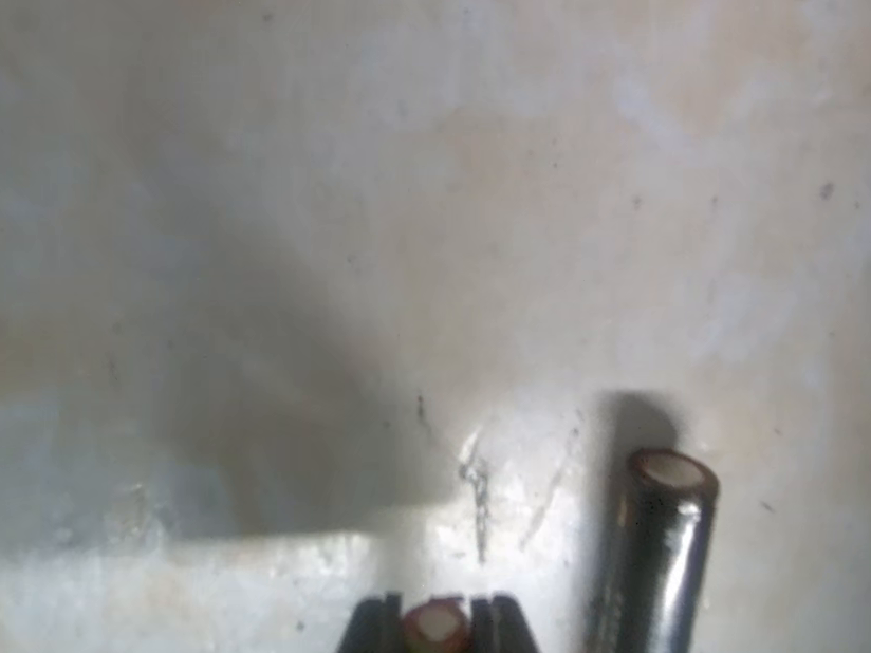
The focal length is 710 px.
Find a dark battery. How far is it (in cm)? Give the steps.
Location: (652, 584)
Edges: (598, 609), (692, 626)
Apparent span = sqrt((692 - 598)**2 + (626 - 609)**2) = 96 px
Physical span ~ 1.4 cm
Distance = focal length * physical span / apparent span = 710 * 1.4 / 96 = 10.4 cm
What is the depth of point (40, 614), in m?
0.10
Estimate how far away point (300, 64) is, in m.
0.10
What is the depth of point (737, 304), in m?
0.11
